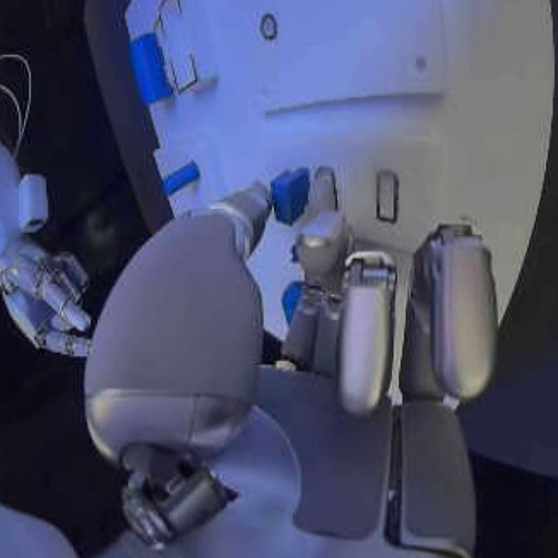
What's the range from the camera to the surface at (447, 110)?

0.077 m

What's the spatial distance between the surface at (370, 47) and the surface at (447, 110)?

0.042 m

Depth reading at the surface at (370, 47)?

0.081 m

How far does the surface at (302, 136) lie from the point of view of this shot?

0.134 m

